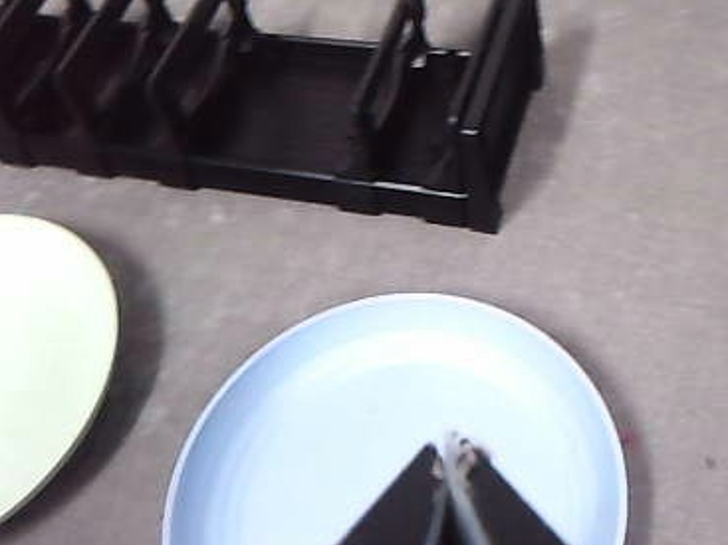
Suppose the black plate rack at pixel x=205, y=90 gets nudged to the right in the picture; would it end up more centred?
Yes.

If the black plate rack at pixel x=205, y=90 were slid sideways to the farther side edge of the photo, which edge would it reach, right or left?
Right.

